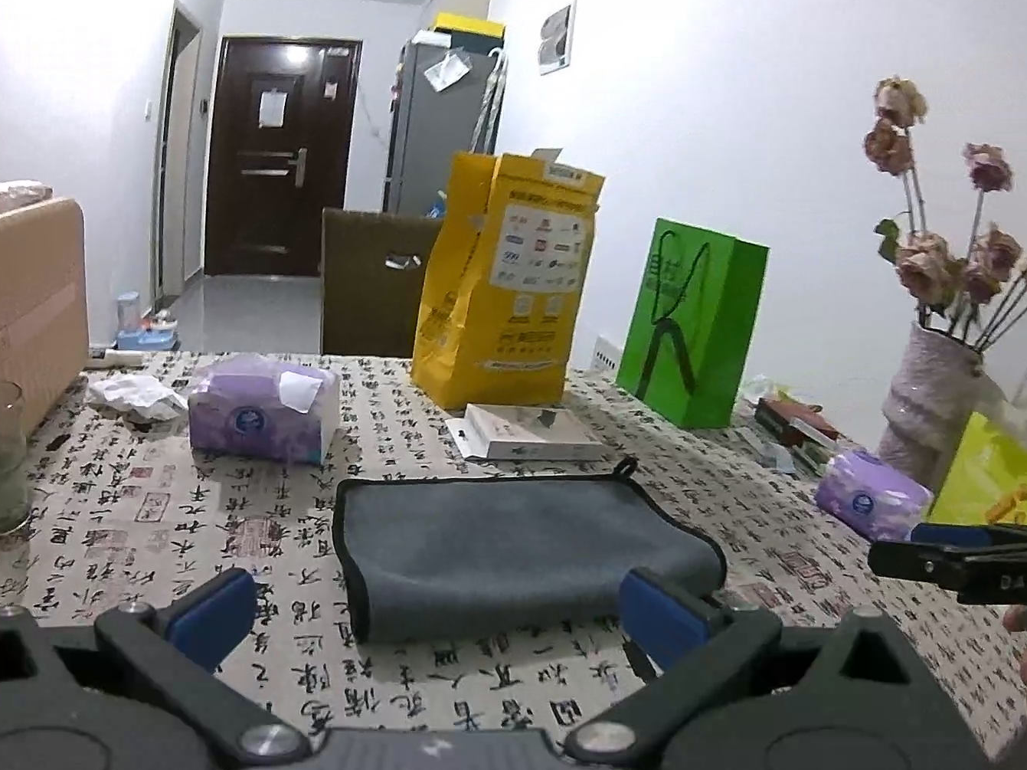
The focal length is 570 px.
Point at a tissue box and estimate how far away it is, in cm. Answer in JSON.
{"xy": [253, 407], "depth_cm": 49.7}
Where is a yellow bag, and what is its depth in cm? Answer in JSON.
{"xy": [512, 248], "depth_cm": 59.3}
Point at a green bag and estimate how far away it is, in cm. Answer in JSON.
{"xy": [687, 345], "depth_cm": 71.5}
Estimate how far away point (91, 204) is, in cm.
221.1
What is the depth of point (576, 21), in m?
1.81
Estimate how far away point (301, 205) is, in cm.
431.8
